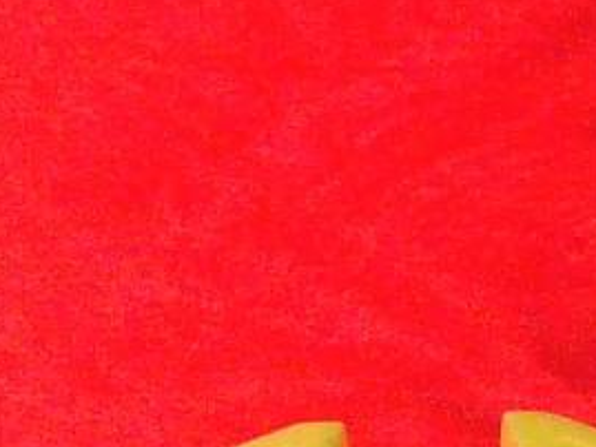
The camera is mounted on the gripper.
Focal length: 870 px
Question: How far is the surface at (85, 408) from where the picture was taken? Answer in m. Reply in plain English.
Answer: The surface at (85, 408) sits 0.265 meters from the camera.

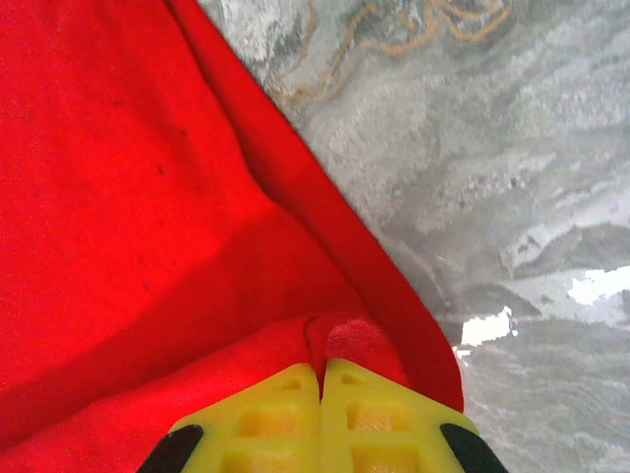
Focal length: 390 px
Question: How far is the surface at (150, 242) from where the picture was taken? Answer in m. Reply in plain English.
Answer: The surface at (150, 242) sits 0.178 meters from the camera.

